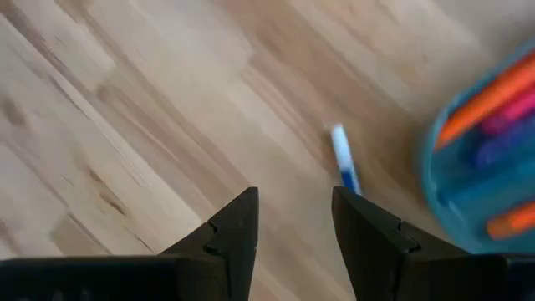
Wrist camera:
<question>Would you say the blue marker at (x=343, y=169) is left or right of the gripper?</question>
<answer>Easy: right.</answer>
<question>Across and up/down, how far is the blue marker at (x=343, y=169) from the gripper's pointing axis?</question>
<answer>Shift 3.8 cm right and 2.3 cm down.</answer>
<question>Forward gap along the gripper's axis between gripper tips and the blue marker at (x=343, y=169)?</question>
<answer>Around 7.6 cm forward.</answer>
